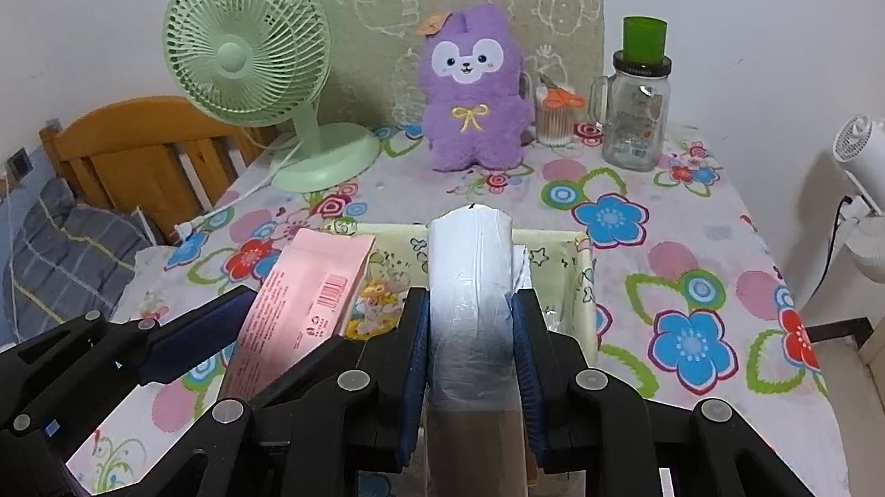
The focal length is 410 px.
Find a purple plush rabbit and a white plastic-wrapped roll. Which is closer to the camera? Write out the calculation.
Purple plush rabbit: pixel (474, 88), depth ≈ 48.7 cm
White plastic-wrapped roll: pixel (472, 275), depth ≈ 11.7 cm
Comparison: 11.7 < 48.7
Answer: white plastic-wrapped roll
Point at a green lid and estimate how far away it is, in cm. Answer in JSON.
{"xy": [644, 41], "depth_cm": 40.9}
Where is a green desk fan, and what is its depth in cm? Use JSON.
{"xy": [253, 68], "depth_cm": 38.1}
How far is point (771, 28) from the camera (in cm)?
46.8
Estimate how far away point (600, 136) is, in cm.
57.2
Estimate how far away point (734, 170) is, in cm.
61.9
